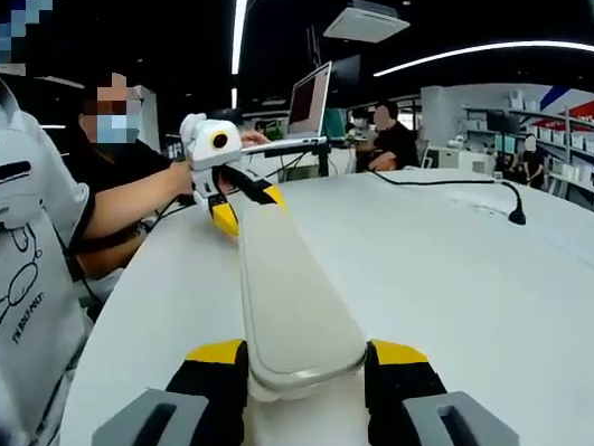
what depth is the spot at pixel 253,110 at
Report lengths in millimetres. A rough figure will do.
4989
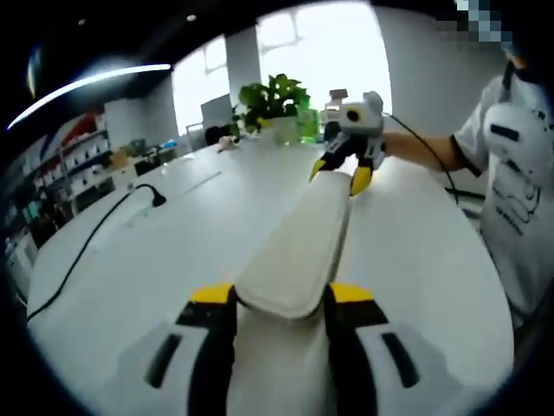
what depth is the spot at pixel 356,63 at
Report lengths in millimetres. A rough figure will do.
1585
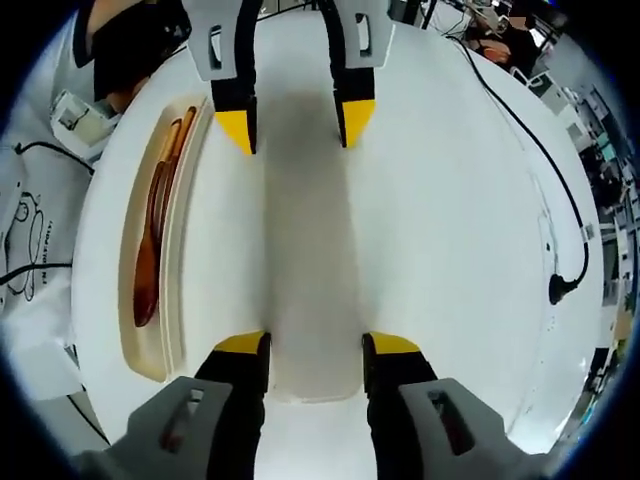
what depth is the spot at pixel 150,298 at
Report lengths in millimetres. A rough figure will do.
111
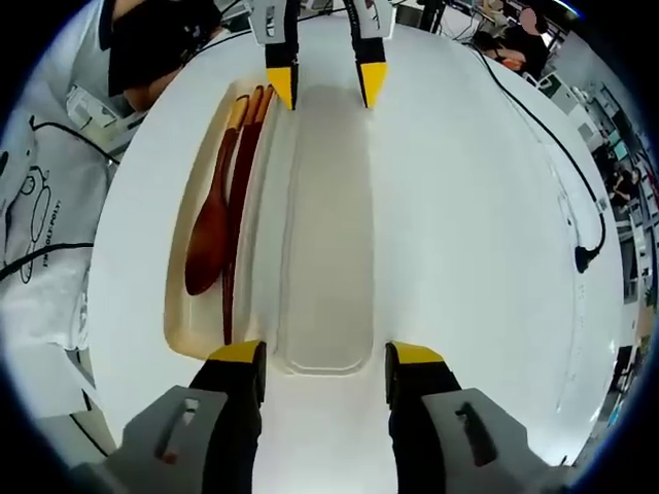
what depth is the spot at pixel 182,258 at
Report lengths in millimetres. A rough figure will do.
130
